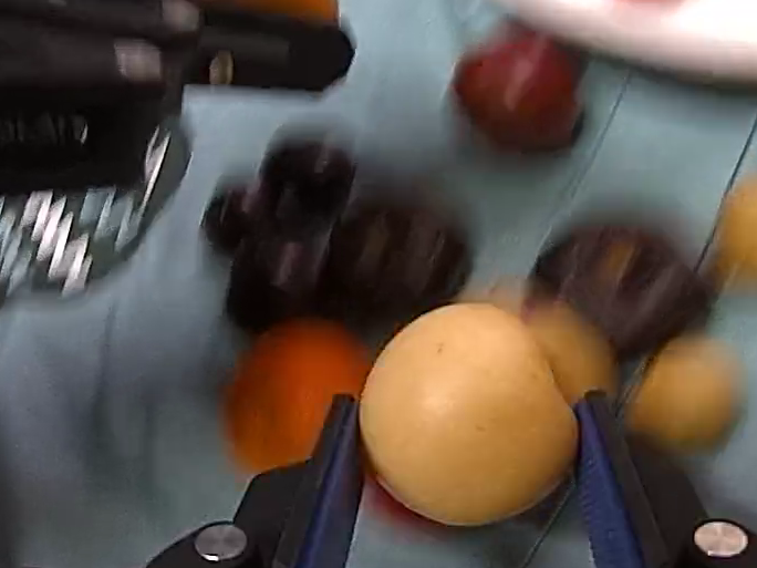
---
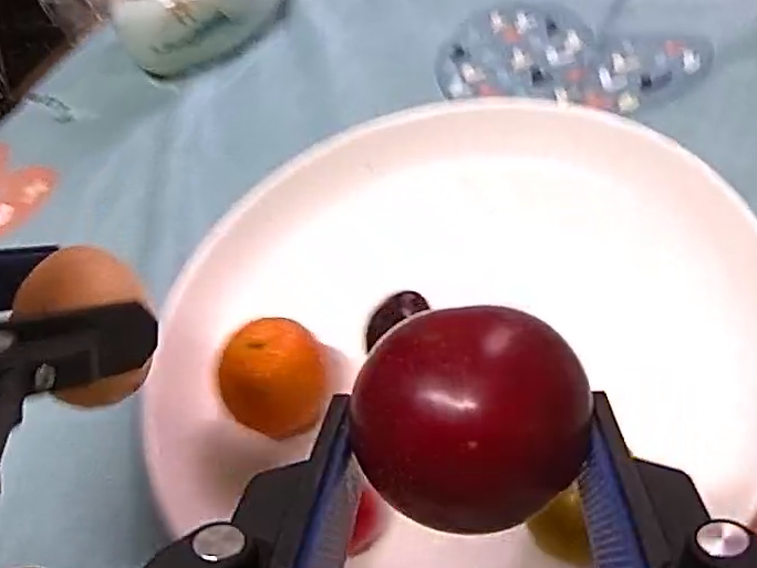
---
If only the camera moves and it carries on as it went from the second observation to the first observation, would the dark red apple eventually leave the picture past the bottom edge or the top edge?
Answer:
The top edge
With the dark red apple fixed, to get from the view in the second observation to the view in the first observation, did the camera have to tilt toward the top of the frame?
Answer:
No
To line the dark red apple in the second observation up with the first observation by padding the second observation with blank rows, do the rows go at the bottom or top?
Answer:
Bottom
